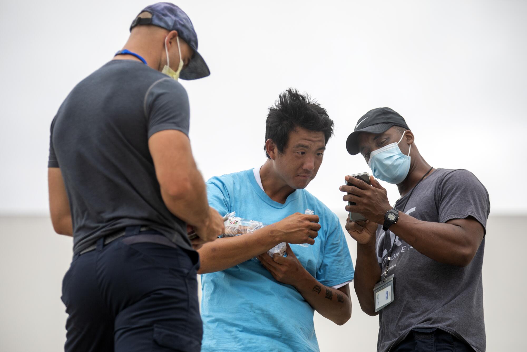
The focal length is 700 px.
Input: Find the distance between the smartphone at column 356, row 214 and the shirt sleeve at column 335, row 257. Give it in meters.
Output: 0.13
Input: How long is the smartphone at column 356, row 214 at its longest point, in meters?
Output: 0.13
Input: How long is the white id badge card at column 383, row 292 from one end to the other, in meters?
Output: 0.11
